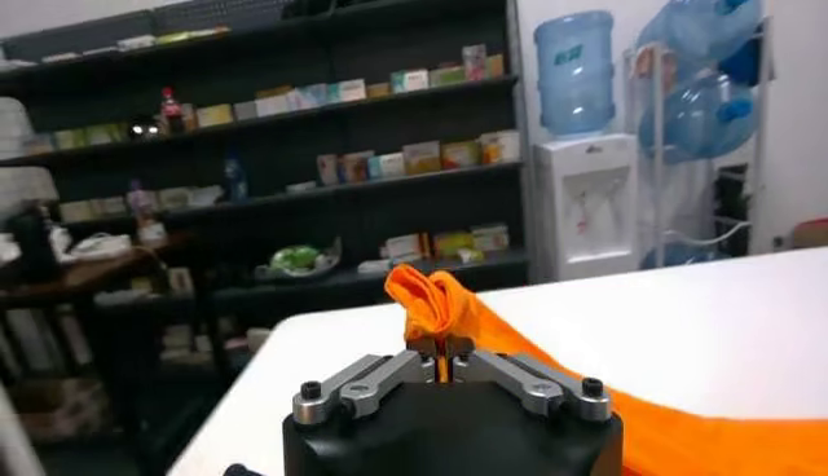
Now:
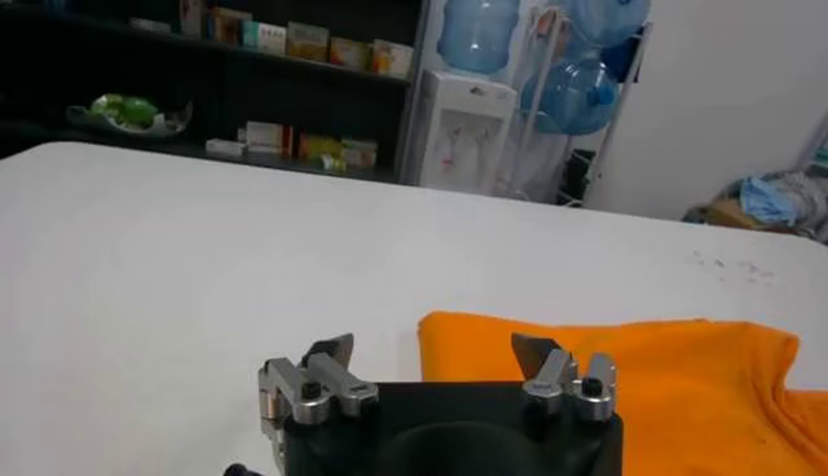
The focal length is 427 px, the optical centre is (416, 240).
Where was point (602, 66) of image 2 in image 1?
[724, 79]
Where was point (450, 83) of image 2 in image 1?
[564, 150]
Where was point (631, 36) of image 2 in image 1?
[751, 38]
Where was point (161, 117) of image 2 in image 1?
[320, 257]
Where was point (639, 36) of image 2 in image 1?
[760, 35]
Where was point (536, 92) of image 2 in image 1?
[656, 128]
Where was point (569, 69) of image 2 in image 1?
[687, 94]
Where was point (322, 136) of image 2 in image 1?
[453, 232]
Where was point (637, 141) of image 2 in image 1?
[797, 136]
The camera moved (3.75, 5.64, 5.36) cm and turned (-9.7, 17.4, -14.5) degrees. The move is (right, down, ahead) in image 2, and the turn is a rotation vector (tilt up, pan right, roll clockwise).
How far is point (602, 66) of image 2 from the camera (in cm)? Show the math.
In image 1: (724, 79)
Lens distortion: small
Corrected for the turn = (724, 79) rotated by (9.7, -17.4, 14.5) degrees = (604, 86)
Disparity in y = 86 - 66 = 20 px
Pixels from centre = 86 - 240 = -154 px
Depth = (focal length * move down - pixels from centre * move ahead) / disparity = (427 * 5.64 - (-154) * 5.36) / 20 = (2408.28 - (-825.44)) / 20 = 3233.72 / 20 = 161.7 cm
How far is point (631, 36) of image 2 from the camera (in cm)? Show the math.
In image 1: (751, 38)
Lens distortion: small
Corrected for the turn = (751, 38) rotated by (9.7, -17.4, 14.5) degrees = (635, 58)
Disparity in y = 58 - 36 = 22 px
Pixels from centre = 58 - 240 = -182 px
Depth = (focal length * move down - pixels from centre * move ahead) / disparity = (427 * 5.64 - (-182) * 5.36) / 22 = (2408.28 - (-975.52)) / 22 = 3383.8 / 22 = 153.8 cm
